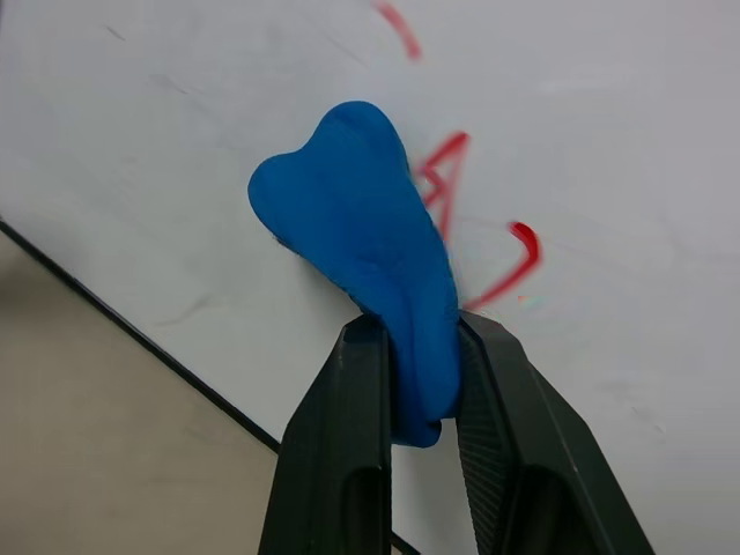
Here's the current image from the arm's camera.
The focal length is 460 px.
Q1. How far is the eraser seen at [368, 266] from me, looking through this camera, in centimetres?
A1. Approx. 9.6 centimetres.

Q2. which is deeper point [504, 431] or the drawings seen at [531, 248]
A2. The drawings seen at [531, 248].

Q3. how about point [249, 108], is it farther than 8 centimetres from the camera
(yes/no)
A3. Yes.

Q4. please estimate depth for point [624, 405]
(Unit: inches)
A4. Approx. 4.2 inches.

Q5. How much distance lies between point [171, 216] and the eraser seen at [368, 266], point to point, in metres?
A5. Approx. 0.073 metres.

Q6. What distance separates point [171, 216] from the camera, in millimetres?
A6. Approx. 137 millimetres.

